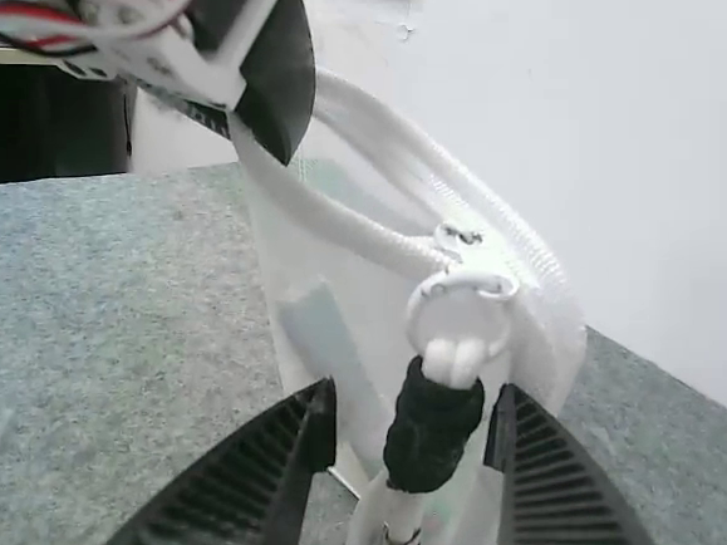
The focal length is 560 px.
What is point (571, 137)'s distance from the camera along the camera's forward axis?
1.524 ft

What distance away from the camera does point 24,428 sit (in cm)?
28.9

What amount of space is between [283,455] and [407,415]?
2.8 cm

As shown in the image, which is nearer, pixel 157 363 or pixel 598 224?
pixel 157 363

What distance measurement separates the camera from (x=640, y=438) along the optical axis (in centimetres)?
37.1

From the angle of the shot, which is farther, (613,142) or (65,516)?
(613,142)

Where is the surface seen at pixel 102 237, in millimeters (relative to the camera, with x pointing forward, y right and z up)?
(445, -201, 27)

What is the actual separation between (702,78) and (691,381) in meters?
0.22

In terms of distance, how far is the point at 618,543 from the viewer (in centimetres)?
8.2

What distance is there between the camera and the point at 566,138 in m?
0.47

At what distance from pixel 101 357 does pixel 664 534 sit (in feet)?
1.11

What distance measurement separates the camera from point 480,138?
1.762 ft

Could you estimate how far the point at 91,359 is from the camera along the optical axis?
1.110ft

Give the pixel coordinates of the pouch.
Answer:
[312, 318]

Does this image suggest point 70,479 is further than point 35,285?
No

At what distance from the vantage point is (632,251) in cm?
44.2

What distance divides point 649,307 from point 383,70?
0.37m

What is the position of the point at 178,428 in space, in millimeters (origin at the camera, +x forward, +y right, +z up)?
(302, -98, -83)
